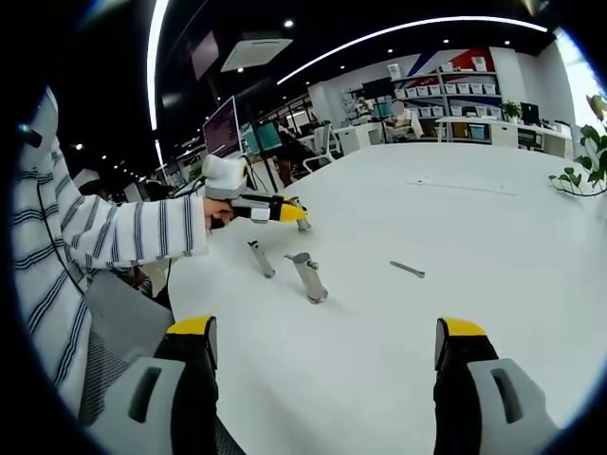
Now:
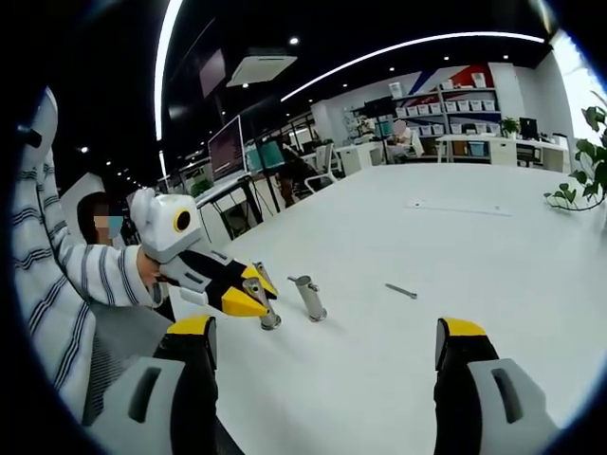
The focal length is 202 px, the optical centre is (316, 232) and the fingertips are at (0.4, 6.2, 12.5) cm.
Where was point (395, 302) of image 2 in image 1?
[399, 281]
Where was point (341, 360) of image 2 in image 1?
[344, 344]
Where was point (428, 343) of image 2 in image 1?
[430, 338]
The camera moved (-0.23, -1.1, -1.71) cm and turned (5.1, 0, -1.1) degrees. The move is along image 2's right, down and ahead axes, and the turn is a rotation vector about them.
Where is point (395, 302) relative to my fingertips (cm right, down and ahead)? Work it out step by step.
In image 1: (399, 281)
Lens distortion: small
With the camera's turn undone = (399, 281) rotated by (-5.1, 0, 1.1) degrees = (400, 302)
Disparity in x = 400 - 395 = 5 px, too small to triangulate
Estimated depth ≈ 23.2 cm
Right of the camera ≈ 10.1 cm
Down from the camera ≈ 9.0 cm
Offset = (right, down, depth) - fingertips = (10.1, 9.0, 23.2) - (0.4, 6.2, 12.5) = (9.7, 2.8, 10.7) cm
Between the fingers? no
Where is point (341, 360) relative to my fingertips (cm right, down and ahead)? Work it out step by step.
In image 1: (344, 344)
Lens distortion: too large to triangulate
Estimated depth ≈ 18.0 cm
Right of the camera ≈ 2.7 cm
Down from the camera ≈ 13.6 cm
Offset = (right, down, depth) - fingertips = (2.7, 13.6, 18.0) - (0.4, 6.2, 12.5) = (2.3, 7.4, 5.5) cm
Between the fingers? no
